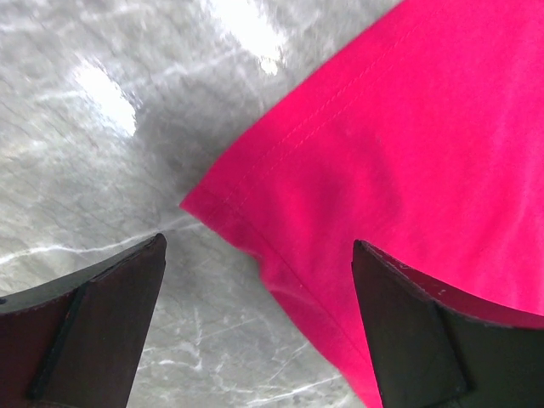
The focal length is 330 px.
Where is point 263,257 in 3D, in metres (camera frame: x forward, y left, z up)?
(0.169, 0.004, -0.026)

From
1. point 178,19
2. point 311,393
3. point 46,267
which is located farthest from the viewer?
point 311,393

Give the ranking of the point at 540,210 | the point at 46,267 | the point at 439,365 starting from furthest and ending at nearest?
the point at 540,210
the point at 46,267
the point at 439,365

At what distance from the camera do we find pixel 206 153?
0.493ft

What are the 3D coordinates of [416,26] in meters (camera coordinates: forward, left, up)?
(0.141, -0.063, 0.077)

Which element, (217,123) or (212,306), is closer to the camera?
(217,123)

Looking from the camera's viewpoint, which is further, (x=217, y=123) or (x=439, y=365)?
(x=217, y=123)

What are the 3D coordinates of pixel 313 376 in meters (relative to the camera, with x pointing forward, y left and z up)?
(0.209, -0.027, -0.108)

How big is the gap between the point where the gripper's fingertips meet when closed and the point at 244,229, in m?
0.02

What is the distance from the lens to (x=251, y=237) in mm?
165

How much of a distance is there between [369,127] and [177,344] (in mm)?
154

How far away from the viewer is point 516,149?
0.548 ft

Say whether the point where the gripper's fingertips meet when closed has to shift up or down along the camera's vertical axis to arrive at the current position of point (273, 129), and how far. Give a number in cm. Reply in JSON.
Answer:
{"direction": "up", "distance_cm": 5.2}

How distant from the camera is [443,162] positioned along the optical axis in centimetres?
16.5

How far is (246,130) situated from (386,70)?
2.66 inches

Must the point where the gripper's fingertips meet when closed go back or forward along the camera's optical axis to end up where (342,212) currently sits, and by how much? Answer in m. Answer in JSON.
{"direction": "forward", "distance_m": 0.019}

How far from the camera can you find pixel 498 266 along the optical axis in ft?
0.63

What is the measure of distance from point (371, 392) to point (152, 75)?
8.90 inches

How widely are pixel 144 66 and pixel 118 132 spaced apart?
30mm

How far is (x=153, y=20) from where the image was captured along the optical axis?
0.423 feet

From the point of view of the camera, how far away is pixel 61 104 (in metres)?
0.14

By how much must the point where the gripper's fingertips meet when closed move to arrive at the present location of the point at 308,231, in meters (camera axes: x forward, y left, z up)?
(0.020, -0.025, 0.005)

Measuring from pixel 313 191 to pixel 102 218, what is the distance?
10.0 cm

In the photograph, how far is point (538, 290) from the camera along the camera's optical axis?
0.663ft

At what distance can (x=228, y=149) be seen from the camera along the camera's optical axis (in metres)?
0.15

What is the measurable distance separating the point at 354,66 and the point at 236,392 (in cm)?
19.6

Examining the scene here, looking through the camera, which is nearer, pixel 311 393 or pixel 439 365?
pixel 439 365
